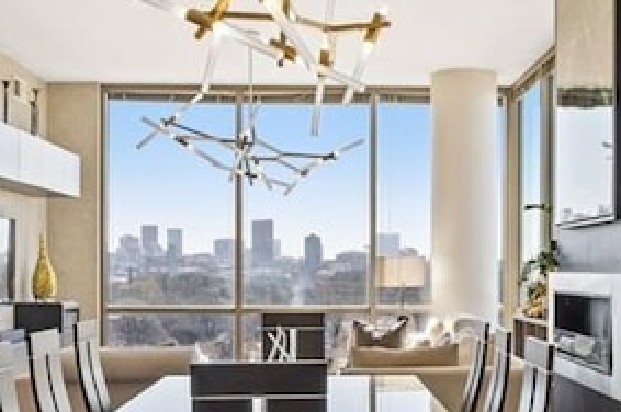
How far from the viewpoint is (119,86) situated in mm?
9715

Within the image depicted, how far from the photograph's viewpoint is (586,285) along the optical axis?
437 cm

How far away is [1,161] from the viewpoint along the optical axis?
7.06m

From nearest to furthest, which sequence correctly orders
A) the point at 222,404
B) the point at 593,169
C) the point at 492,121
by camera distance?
the point at 222,404 < the point at 593,169 < the point at 492,121

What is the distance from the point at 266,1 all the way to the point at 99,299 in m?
7.43

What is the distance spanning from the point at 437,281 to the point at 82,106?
13.0 feet

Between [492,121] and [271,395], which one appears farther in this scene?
[492,121]

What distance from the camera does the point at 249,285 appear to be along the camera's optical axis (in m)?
9.45

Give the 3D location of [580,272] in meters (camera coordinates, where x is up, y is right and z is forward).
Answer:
(-0.35, 1.42, 4.72)

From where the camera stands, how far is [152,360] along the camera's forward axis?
4628 mm

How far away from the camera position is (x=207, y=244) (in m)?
9.53

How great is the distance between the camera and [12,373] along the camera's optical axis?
8.30ft

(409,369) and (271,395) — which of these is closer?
(271,395)

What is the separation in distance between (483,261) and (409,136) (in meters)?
1.78

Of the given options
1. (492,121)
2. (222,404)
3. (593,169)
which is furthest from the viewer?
(492,121)

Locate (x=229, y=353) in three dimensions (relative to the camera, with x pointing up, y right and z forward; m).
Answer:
(-1.47, -0.79, 9.17)

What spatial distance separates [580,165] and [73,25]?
4179 mm

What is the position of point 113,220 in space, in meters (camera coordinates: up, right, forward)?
(-0.16, -1.97, 9.64)

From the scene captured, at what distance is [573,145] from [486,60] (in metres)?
3.33

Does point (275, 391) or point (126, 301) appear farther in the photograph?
point (126, 301)

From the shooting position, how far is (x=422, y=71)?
28.1 ft

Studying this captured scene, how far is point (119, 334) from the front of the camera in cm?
957

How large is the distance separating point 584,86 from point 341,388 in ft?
7.05
